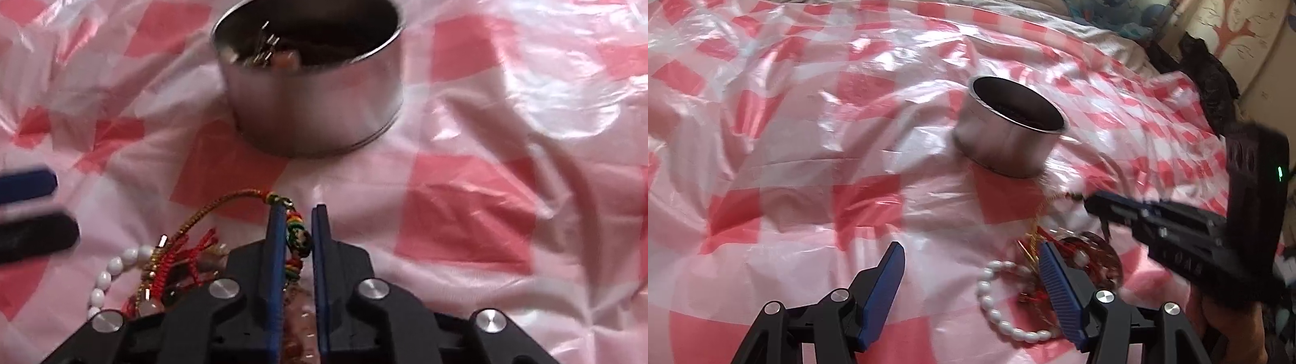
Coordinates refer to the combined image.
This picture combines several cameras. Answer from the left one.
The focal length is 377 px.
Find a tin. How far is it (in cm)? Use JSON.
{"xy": [315, 82], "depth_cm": 15.4}
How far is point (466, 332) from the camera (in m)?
0.066
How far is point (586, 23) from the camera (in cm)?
19.8
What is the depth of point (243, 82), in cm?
16.8
